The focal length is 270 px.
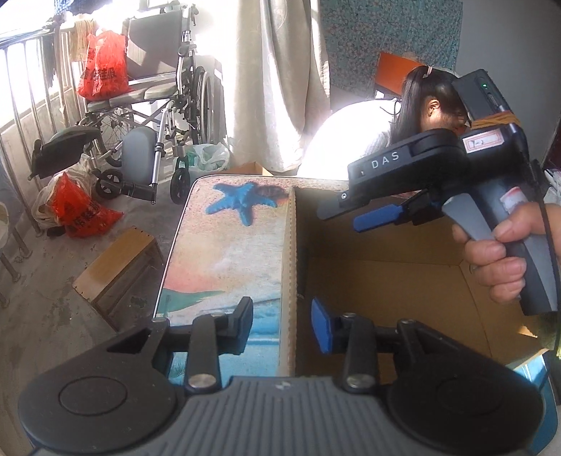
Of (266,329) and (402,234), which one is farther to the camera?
(402,234)

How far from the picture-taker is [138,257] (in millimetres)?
733

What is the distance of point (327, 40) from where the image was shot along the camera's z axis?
58.45 inches

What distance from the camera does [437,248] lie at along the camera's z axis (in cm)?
36.1

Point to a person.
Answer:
(416,116)

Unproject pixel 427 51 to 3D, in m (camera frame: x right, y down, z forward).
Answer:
(1.132, -1.385, 1.512)

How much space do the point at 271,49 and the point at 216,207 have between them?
2.857 ft

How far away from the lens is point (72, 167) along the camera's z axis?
104.8 cm

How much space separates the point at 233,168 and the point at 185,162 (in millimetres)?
242

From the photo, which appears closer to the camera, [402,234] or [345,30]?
[402,234]

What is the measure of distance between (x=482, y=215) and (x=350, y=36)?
6.186 feet

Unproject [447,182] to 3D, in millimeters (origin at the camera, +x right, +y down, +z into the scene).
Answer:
(125, -35, 172)

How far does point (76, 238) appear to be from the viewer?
100.0 centimetres

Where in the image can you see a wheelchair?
[149,113]

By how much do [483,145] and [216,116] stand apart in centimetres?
141.7

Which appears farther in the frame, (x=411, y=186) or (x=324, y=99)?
(x=324, y=99)

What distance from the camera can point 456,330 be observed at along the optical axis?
0.977ft

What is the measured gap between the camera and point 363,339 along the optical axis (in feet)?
0.254

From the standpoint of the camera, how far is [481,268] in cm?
16.0

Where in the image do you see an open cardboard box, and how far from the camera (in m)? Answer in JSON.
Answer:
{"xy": [387, 278], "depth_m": 0.362}

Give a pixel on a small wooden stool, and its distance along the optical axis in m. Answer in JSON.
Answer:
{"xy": [117, 267], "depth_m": 0.686}
